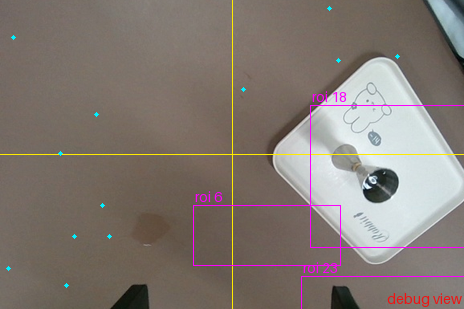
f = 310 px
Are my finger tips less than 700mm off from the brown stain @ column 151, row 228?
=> yes
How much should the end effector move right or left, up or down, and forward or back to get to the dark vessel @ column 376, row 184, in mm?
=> right: 152, up: 47 and forward: 217
